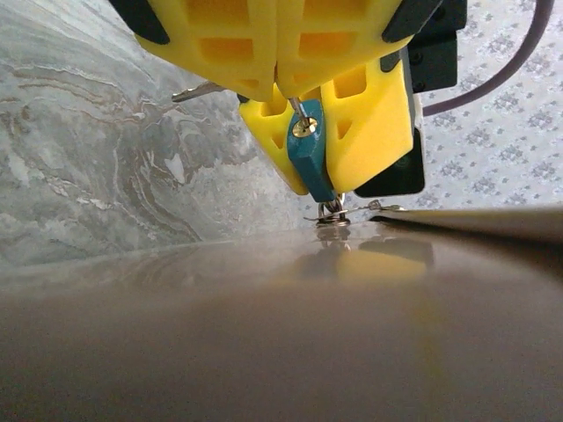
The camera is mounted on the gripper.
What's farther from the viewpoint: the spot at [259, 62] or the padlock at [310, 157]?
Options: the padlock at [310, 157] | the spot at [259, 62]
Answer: the padlock at [310, 157]
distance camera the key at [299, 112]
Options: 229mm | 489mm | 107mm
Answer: 107mm
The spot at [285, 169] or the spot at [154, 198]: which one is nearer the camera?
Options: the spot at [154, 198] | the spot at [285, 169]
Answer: the spot at [285, 169]
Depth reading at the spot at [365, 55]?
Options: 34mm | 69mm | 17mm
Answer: 69mm
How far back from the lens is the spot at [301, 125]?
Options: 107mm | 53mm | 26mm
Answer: 107mm
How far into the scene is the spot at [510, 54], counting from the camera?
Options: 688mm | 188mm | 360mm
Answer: 688mm
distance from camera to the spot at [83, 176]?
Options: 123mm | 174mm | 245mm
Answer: 123mm
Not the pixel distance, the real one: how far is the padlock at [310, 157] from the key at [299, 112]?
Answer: 15mm.
